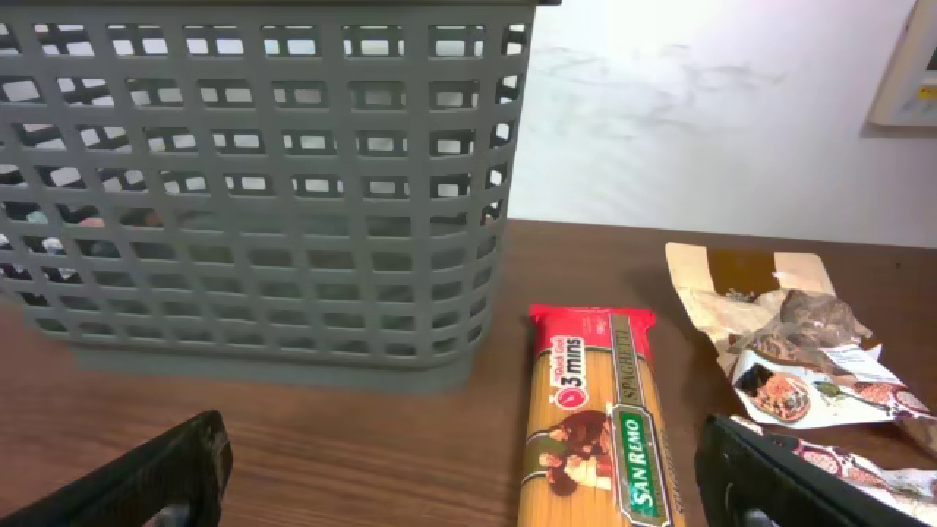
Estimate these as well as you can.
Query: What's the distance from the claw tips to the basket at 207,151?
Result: Roughly 21.4 cm.
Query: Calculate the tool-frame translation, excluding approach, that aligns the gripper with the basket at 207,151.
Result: Left: 13.1 cm / up: 2.3 cm.
